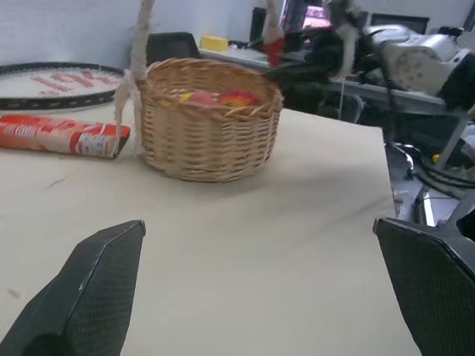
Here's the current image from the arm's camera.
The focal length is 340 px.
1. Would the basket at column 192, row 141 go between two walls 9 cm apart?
No
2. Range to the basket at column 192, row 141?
Approx. 38.9 cm
